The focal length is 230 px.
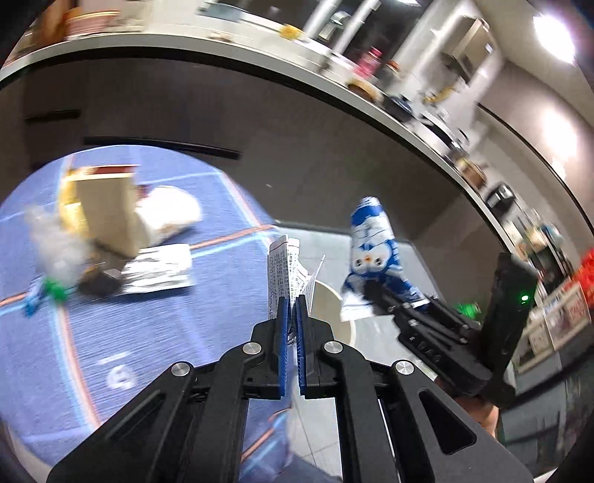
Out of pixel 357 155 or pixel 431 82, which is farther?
pixel 431 82

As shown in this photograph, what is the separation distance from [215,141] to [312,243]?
0.78 m

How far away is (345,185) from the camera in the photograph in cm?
111.3

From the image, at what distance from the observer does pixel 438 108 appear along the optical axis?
53.13 inches

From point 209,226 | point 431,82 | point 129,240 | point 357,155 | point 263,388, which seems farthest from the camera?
point 431,82

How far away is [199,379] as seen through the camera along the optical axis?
66 mm

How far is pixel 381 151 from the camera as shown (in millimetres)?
971

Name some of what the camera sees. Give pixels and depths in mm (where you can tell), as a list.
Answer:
- tan box (106, 208): 166 mm
- green cap (56, 292)
- blue cloth (156, 334): 197 mm
- white cup (171, 212): 250 mm
- bin (329, 303): 495 mm
- silver wrapper (160, 271): 229 mm

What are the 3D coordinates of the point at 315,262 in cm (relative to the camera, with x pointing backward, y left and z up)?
(-121.4, -12.7, -6.5)

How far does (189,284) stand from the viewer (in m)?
0.25

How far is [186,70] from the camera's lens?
486 millimetres

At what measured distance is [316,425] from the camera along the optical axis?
67.3 centimetres

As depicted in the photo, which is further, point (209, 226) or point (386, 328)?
point (386, 328)

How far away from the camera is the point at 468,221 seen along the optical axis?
1399 mm

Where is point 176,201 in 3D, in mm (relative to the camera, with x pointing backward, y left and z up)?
(-260, 146, 62)

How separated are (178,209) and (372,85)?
1532 millimetres

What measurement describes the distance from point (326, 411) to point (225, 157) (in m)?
1.07

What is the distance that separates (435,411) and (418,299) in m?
0.16
